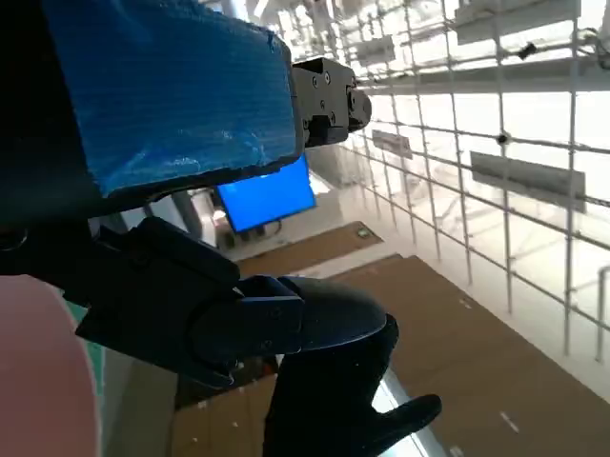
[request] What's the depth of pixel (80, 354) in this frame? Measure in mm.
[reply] 302 mm
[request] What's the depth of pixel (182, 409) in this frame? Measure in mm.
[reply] 2688 mm
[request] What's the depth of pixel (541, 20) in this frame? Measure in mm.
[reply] 2303 mm
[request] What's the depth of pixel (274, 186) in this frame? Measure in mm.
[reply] 1443 mm
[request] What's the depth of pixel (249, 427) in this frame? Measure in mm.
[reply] 2438 mm
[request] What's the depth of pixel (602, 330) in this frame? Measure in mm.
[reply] 2560 mm
